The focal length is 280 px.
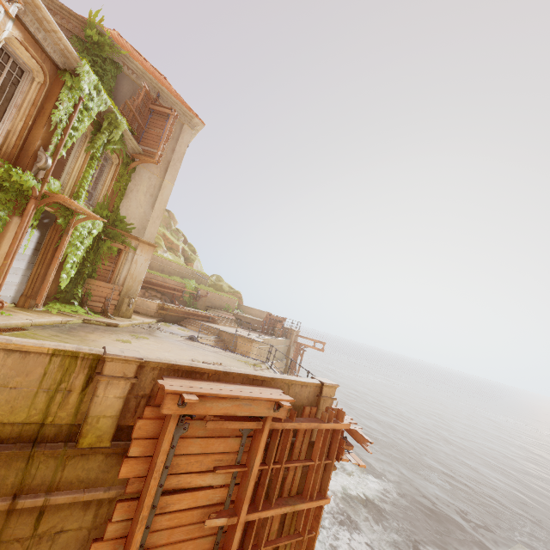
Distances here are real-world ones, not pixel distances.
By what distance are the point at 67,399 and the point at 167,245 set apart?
30468 millimetres

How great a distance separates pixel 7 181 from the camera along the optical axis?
8.55 m

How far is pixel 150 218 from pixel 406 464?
103 ft

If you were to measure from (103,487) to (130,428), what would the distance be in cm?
92

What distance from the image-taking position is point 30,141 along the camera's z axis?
9.08 meters

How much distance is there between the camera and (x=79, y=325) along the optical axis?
11391 millimetres

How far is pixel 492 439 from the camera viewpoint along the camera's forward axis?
48.2m

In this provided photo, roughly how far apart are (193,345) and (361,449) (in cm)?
2289

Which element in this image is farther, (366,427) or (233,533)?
(366,427)

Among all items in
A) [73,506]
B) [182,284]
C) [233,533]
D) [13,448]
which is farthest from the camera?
[182,284]

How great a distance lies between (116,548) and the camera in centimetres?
460

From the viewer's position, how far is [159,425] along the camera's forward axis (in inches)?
194

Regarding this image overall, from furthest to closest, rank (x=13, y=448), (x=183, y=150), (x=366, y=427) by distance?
(x=366, y=427) > (x=183, y=150) > (x=13, y=448)

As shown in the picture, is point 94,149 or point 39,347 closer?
point 39,347

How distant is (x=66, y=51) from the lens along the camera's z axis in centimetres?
916

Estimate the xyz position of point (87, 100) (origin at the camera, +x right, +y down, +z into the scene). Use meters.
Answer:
(-7.04, -6.56, 10.31)

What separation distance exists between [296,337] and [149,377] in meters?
27.2

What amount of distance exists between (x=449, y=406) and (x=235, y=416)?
8743cm

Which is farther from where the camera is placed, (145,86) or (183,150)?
(183,150)

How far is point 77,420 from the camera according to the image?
446cm

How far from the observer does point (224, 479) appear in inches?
223

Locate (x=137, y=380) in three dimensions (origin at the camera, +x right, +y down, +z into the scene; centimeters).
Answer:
(-238, 183, 478)

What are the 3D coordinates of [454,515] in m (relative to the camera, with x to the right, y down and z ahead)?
(13.04, 17.48, 20.02)
